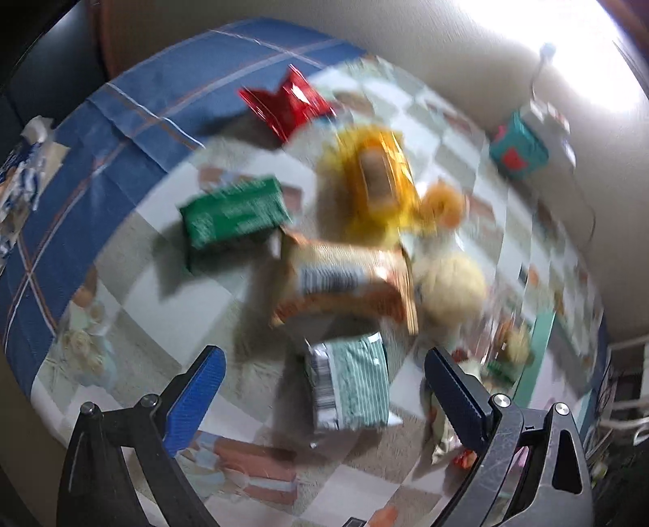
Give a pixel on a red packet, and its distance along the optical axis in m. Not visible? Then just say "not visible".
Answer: (290, 103), 0.175 metres
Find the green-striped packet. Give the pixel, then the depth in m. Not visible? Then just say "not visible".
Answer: (351, 383), 0.139 metres
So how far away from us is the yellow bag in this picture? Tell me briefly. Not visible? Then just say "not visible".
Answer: 0.168 metres from the camera.
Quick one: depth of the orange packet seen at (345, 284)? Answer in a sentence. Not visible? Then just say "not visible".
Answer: The depth is 0.140 metres.
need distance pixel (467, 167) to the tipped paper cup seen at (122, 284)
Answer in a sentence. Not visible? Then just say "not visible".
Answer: not visible
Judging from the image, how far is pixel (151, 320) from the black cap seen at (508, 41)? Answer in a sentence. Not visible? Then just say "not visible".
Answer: not visible
